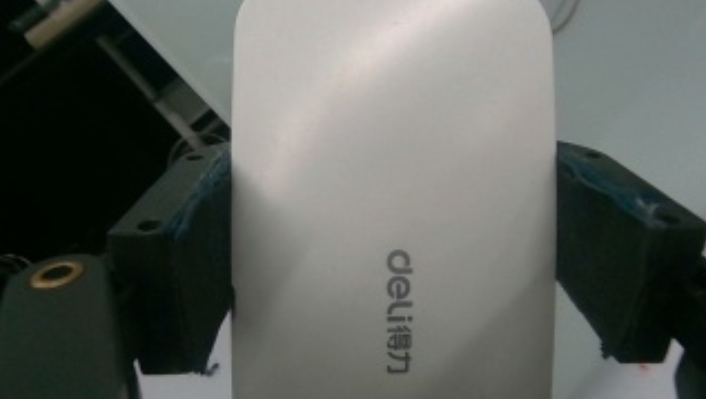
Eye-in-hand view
Quick one: the surface at x=38, y=65 or the whiteboard near x=673, y=63, which is farther out from the camera? Return JSON.
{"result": "surface at x=38, y=65"}
Does the surface at x=163, y=310 appear deeper in the image than the surface at x=266, y=47? Return JSON.
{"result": false}
What depth would a depth sensor at the camera report for the eraser near x=390, y=217, in centimetres? Return JSON.
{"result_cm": 9.6}
What distance separates the surface at x=548, y=246 from the camera, in centimetres? Return JSON.
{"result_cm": 9.8}
The surface at x=595, y=1 or the surface at x=446, y=159, farther from camera? Return JSON.
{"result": "surface at x=595, y=1"}
